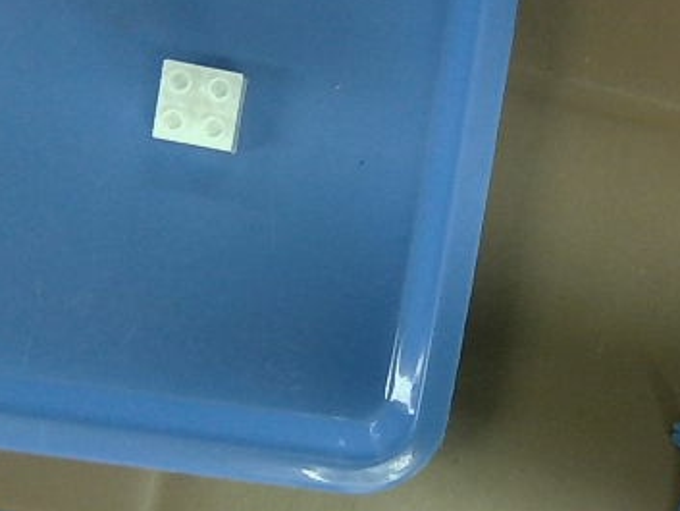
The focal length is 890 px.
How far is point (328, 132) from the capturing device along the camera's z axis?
0.40 metres

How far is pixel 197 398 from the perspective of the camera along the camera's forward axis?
40.9 centimetres

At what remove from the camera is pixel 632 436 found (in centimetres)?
41.9

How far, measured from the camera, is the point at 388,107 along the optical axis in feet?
1.32

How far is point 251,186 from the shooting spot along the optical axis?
0.41 metres

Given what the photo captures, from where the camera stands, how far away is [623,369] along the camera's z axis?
415 mm

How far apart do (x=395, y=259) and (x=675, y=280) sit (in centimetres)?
13.3

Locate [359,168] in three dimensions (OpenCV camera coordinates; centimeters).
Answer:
(0.9, -3.9, 40.6)

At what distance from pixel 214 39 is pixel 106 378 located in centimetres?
15.9

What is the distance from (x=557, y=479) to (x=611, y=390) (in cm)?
5.0

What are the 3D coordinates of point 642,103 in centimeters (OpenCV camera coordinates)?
(14.0, -7.0, 40.2)

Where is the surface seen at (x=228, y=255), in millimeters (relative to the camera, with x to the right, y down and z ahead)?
(-50, 0, 410)

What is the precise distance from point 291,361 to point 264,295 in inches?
1.29

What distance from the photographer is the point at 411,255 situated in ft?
1.34

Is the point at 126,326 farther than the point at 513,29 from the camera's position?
Yes

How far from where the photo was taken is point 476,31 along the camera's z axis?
0.39 meters

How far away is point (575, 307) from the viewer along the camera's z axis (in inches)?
16.24

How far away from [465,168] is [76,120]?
0.17 meters

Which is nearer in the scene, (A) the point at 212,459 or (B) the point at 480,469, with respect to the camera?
(A) the point at 212,459

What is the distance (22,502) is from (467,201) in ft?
0.81
